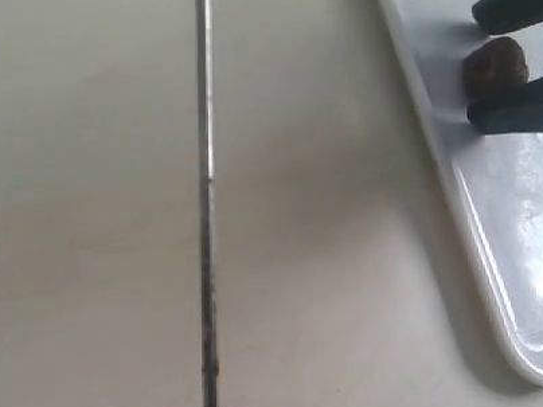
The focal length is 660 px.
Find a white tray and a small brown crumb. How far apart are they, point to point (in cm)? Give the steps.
White tray: pixel (542, 202), depth ≈ 32.3 cm
Small brown crumb: pixel (496, 67), depth ≈ 30.5 cm
Gap in the image plane ≈ 6.6 cm
Depth gap = 32.3 - 30.5 = 1.8 cm
Straight-line distance = √(gap in the image plane² + depth gap²) = √(6.6² + 1.8²) = 6.8 cm
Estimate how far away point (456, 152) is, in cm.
31.0
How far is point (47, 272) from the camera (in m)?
0.24
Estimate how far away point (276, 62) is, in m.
0.29
